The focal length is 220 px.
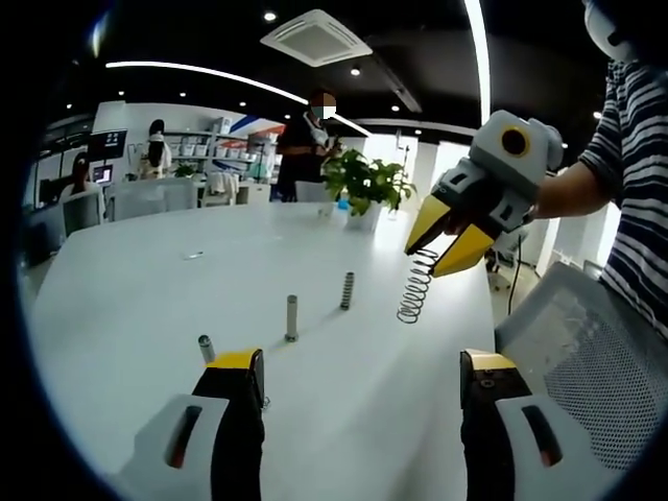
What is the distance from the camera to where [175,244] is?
0.441 m

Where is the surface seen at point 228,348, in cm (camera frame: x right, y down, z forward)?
(-14.0, 10.3, 20.5)

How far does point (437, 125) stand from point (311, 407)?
14.946 feet

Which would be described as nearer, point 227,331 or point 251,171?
point 227,331

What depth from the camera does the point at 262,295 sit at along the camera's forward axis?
1.074 ft

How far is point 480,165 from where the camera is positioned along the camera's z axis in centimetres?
17.7

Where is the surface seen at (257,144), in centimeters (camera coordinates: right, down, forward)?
(-163.7, -193.1, 319.7)

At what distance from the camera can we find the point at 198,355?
179 millimetres

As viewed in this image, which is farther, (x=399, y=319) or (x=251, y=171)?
(x=251, y=171)

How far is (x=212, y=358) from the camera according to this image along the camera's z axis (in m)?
0.146

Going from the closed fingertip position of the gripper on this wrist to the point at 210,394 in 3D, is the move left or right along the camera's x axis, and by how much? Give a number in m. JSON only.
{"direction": "left", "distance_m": 0.059}

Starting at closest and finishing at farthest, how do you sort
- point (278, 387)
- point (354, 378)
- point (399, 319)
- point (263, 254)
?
1. point (278, 387)
2. point (354, 378)
3. point (399, 319)
4. point (263, 254)

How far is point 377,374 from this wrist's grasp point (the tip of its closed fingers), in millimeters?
126

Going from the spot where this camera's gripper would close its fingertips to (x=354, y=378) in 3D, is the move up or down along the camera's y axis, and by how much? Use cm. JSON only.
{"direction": "down", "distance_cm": 6.9}

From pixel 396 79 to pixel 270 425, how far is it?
377.3 centimetres

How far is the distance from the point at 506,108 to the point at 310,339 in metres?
4.034

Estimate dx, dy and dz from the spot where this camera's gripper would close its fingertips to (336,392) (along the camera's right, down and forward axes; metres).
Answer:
(-0.019, 0.073, 0.069)

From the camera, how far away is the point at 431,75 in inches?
89.29

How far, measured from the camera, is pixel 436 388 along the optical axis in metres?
0.200

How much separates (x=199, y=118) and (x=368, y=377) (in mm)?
4726

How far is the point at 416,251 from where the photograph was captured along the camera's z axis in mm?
143

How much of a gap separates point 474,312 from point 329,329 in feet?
0.955

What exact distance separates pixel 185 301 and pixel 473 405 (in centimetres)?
35.5

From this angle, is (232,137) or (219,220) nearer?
(219,220)

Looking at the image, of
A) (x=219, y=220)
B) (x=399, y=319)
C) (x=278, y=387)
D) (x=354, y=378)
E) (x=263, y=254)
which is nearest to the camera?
(x=278, y=387)

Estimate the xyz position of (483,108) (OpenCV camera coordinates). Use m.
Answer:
(2.074, -2.346, 2.430)

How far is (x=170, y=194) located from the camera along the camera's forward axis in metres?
0.760
